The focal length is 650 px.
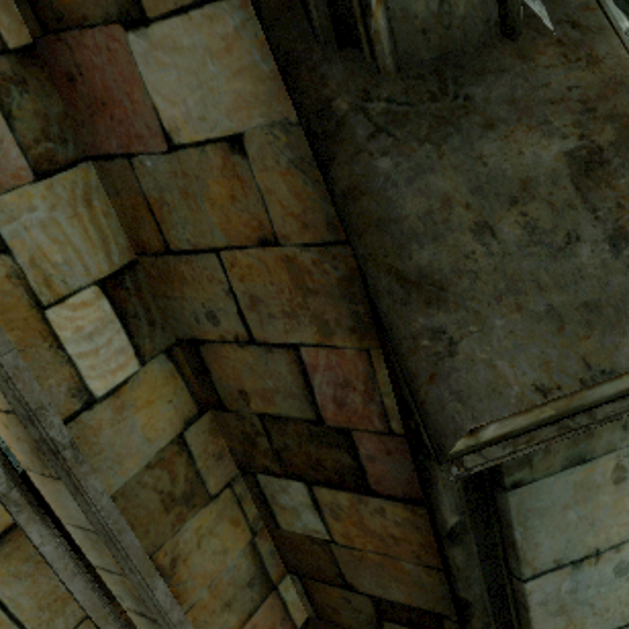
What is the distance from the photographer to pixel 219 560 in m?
3.71

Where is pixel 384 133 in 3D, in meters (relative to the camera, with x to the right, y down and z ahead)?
(0.20, -0.45, 1.82)

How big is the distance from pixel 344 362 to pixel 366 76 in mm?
1290

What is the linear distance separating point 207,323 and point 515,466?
1.80 meters

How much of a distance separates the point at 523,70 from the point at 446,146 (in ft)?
1.06

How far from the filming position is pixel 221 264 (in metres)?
3.04

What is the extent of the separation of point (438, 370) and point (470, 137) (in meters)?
0.66

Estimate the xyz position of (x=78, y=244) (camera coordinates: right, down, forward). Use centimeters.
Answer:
(-102, -27, 314)

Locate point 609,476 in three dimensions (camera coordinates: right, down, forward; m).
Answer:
(1.01, 0.55, 2.08)

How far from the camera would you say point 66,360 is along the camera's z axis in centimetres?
306

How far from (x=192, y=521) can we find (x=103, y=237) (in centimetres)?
153

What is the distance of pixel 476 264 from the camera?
1618 mm

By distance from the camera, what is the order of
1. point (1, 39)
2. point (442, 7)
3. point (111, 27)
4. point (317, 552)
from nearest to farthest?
1. point (442, 7)
2. point (111, 27)
3. point (1, 39)
4. point (317, 552)

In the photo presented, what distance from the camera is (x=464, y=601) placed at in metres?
2.42

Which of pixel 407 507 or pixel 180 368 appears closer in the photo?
pixel 407 507

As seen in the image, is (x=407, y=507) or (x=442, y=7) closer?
(x=442, y=7)

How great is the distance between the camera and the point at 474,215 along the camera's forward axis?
5.51 ft

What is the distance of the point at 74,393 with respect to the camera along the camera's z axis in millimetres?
3084

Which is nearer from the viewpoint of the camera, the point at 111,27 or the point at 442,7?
the point at 442,7

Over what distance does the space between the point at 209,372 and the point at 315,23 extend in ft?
6.47

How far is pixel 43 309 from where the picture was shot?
300cm

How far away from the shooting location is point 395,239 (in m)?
1.68

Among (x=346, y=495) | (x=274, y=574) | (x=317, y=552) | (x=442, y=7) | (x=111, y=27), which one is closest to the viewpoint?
(x=442, y=7)
